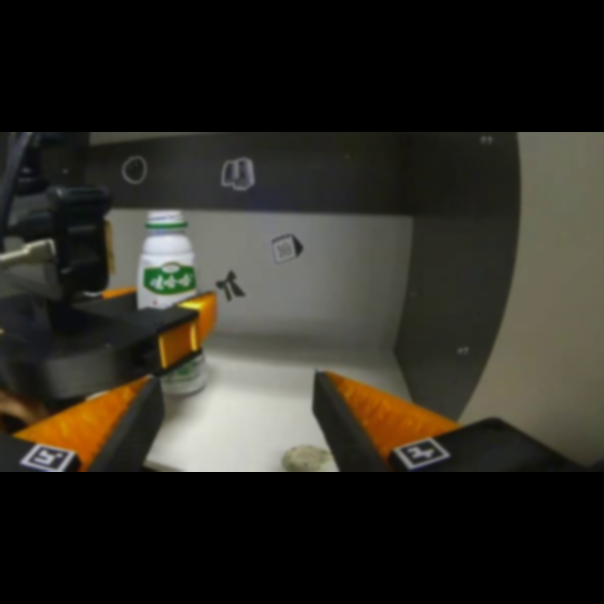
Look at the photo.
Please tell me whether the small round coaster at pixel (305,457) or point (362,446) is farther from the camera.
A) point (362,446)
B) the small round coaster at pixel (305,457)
B) the small round coaster at pixel (305,457)
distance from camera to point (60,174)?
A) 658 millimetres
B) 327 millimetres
B) 327 millimetres
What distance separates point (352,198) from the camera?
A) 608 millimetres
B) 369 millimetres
B) 369 millimetres
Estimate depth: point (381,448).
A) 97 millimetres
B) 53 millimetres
A) 97 millimetres
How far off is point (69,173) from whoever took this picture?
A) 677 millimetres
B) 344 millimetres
B) 344 millimetres
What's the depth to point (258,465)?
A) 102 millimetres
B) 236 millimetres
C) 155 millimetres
B) 236 millimetres
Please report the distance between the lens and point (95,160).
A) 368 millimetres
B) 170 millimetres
A) 368 millimetres
